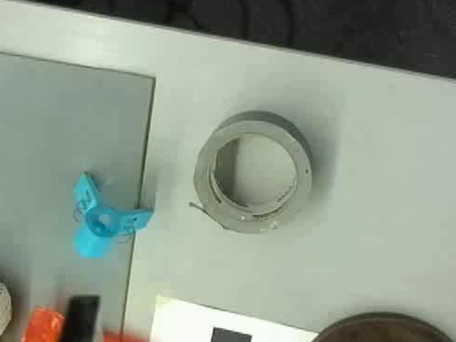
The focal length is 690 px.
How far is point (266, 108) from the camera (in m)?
0.633
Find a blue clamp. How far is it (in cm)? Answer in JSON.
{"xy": [108, 223], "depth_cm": 63.6}
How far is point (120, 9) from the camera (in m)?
1.434
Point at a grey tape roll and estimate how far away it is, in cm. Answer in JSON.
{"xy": [249, 218], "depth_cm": 62.5}
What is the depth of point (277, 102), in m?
0.628
